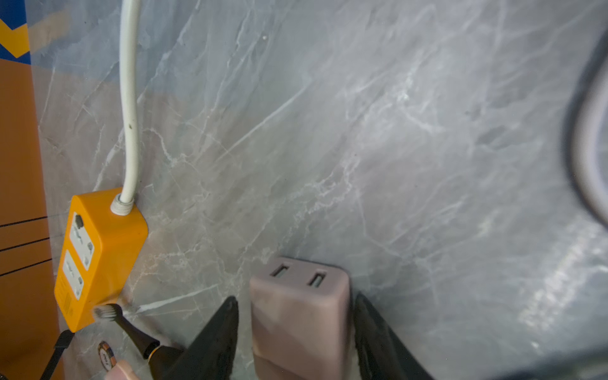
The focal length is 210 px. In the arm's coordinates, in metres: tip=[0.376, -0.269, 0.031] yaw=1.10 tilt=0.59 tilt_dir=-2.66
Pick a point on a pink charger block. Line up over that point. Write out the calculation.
Pink charger block: at (300, 292)
Going straight down, the gripper lands at: (297, 306)
Offset right in the picture ≈ 0.006 m
Offset up in the picture ≈ 0.014 m
Picture right, in the arm's axes = (cos(yaw), sin(yaw)) = (cos(1.10), sin(1.10)) = (0.454, 0.891)
Picture up, in the arm's axes = (-sin(yaw), cos(yaw)) = (-0.891, 0.454)
Move = offset right * picture right + offset up * picture up = 0.006 * (0.454, 0.891) + 0.014 * (-0.891, 0.454) = (-0.010, 0.012) m
New position = tip + move = (0.376, -0.269) + (-0.010, 0.012) = (0.366, -0.257) m
Length of the move = sqrt((-0.010)^2 + 0.012^2) = 0.016 m
Already lined up (within 0.02 m)? 0.016 < 0.02, so yes
